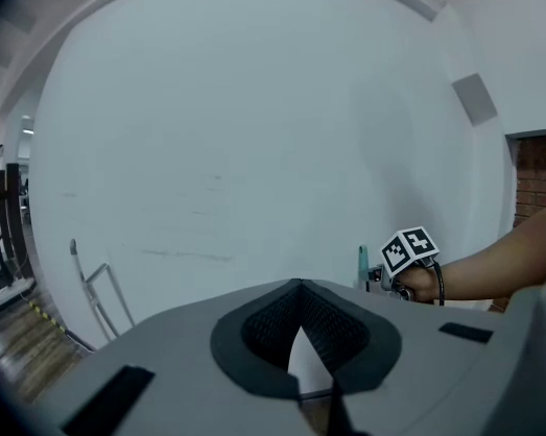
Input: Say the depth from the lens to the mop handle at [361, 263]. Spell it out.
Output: thirty-nine centimetres
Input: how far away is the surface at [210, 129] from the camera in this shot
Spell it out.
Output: thirty-three centimetres
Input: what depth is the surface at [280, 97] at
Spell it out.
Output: thirty-two centimetres
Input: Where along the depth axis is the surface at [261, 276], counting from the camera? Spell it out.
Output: forty-one centimetres
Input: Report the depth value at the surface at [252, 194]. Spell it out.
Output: thirty-seven centimetres
